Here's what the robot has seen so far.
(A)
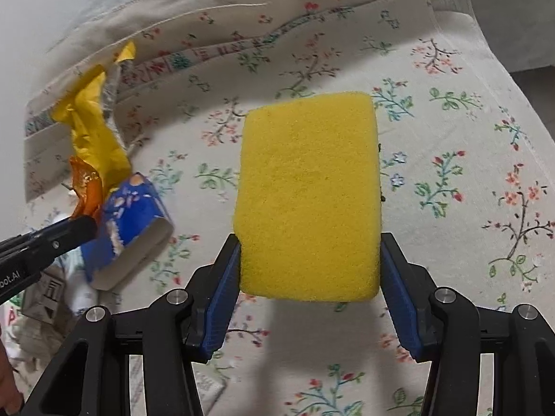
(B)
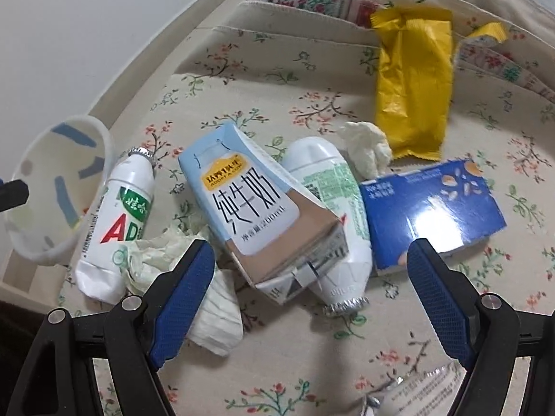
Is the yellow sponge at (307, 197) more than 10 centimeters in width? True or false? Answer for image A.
False.
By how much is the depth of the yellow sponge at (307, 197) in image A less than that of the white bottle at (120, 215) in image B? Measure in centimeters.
5.2 centimeters.
